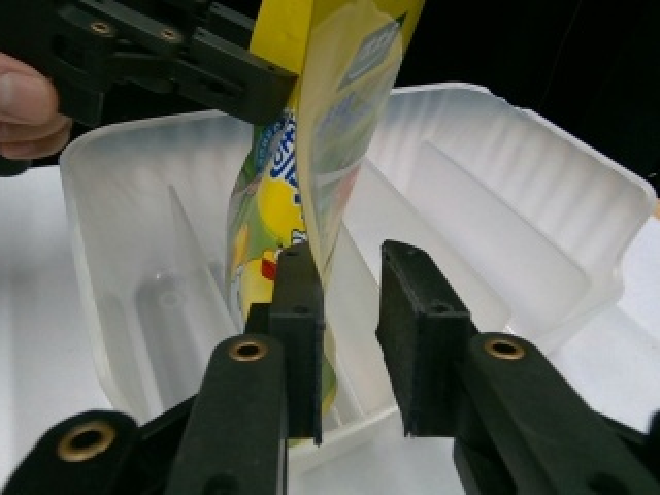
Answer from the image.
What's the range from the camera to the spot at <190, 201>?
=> The camera is 236 mm from the spot at <190, 201>.
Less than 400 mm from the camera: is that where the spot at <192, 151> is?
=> yes
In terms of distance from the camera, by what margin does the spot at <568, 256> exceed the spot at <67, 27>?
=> Depth difference is 89 mm.
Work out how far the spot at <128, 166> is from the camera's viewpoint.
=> That's 208 mm.
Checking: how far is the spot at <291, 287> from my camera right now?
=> The camera is 85 mm from the spot at <291, 287>.
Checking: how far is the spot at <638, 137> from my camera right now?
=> Somewhere near 1261 mm.
